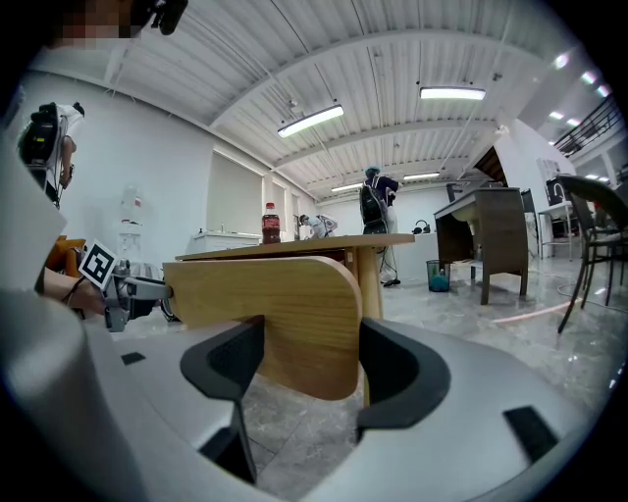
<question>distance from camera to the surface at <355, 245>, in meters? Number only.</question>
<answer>0.21</answer>
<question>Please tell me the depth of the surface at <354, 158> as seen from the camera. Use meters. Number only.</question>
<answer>3.70</answer>
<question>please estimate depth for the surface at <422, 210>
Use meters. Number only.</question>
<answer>4.40</answer>
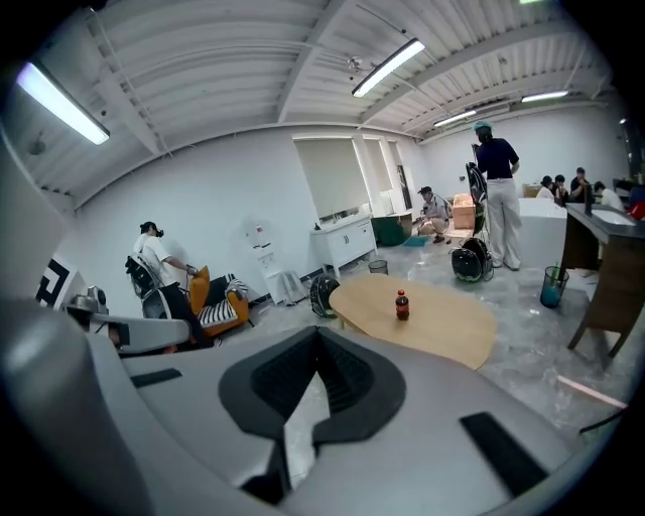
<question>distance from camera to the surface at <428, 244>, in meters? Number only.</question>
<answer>2.48</answer>
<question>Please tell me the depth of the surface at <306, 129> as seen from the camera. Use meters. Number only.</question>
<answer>2.45</answer>
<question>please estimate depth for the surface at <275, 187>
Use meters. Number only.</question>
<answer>2.32</answer>
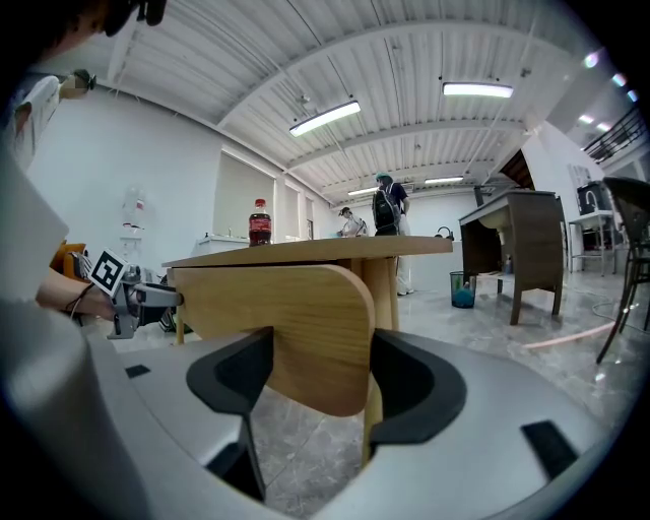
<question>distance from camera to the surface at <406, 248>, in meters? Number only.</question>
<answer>0.11</answer>
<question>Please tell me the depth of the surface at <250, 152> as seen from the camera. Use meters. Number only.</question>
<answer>2.73</answer>
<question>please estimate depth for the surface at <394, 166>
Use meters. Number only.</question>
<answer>3.74</answer>
